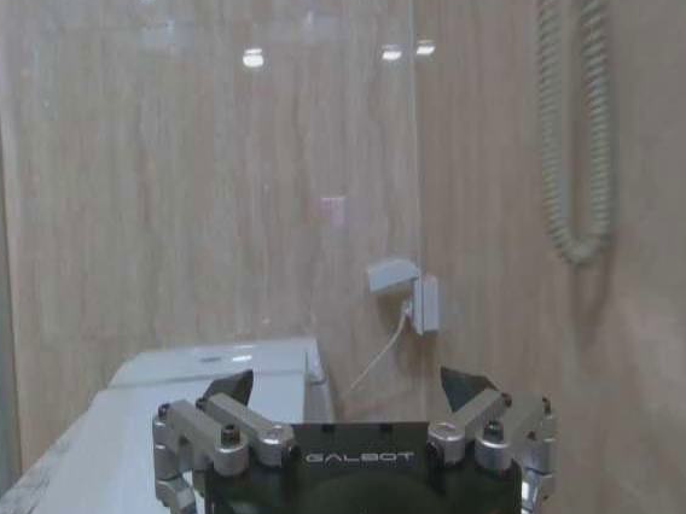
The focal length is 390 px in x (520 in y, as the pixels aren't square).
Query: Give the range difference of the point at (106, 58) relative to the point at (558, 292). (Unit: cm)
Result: 56.0
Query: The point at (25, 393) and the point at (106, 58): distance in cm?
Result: 67.3
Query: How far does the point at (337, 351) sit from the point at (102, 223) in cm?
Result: 65.2
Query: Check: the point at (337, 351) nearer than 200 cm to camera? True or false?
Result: True
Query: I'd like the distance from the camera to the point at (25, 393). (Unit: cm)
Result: 96.6
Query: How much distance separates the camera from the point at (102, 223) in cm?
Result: 98.5
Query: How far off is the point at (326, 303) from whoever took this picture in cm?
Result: 101.7
